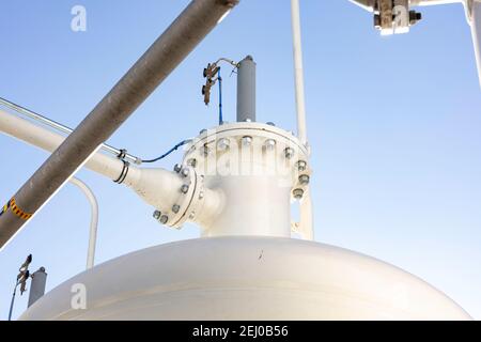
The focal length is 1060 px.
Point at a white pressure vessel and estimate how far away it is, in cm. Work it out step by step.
Location: (245, 284)
Edges: (27, 310), (469, 316)
Apparent span = sqrt((469 - 27)^2 + (316 - 310)^2) = 442 px
Physical span: about 171.3 cm
Distance = focal length * physical span / apparent span = 1060 * 171.3 / 442 = 410.8 cm
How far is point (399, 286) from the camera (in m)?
4.186
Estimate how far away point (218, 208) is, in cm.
525.8
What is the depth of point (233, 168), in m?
5.252
